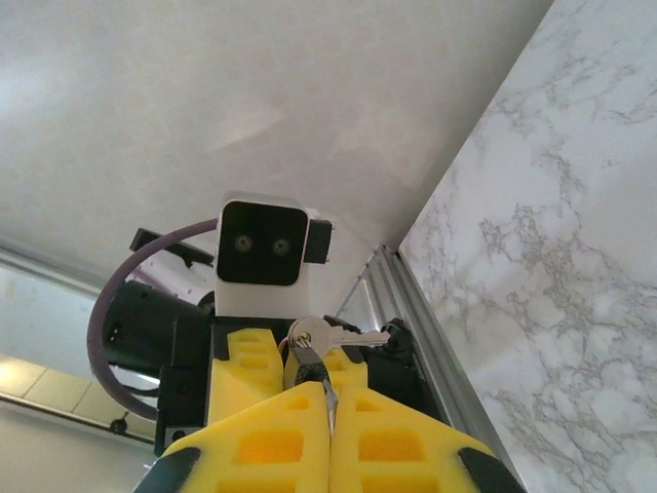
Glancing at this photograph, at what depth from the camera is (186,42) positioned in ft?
1.872

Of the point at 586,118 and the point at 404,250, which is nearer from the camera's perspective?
the point at 586,118

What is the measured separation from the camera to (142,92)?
23.48 inches

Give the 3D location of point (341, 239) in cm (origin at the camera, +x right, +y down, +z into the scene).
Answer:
(2.3, -1.8, 72.4)

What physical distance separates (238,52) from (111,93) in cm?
20.0

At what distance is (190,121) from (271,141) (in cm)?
12.6

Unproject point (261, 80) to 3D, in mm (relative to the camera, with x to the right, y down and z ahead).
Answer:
(-100, -252, 600)

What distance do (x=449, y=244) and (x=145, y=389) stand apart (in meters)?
0.380

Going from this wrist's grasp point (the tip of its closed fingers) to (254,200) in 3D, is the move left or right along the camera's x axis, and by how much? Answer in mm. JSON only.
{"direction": "left", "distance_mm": 35}

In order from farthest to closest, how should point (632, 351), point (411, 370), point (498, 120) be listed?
point (498, 120) > point (411, 370) > point (632, 351)

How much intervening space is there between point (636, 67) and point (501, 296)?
0.739 feet

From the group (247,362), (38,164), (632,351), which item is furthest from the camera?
(38,164)

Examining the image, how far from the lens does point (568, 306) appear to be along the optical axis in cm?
30.4

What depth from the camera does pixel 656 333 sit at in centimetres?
24.0

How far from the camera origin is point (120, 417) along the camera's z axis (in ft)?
9.963

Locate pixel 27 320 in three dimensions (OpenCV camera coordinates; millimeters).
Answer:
(-1341, 316, 1782)

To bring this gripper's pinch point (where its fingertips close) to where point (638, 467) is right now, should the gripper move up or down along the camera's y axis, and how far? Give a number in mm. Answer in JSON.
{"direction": "down", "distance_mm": 84}

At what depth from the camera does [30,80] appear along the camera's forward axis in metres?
0.580

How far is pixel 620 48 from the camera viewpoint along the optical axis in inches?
14.47

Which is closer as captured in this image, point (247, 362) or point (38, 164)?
point (247, 362)

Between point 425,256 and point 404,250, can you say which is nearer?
point 425,256

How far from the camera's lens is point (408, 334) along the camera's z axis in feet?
1.627

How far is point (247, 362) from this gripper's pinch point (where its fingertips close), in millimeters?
62

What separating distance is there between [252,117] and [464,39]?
338 mm

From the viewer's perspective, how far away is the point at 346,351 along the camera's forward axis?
0.554ft

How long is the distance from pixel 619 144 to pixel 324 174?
16.66 inches

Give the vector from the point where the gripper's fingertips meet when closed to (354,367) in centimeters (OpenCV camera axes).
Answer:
(1.0, 0.9, 6.3)
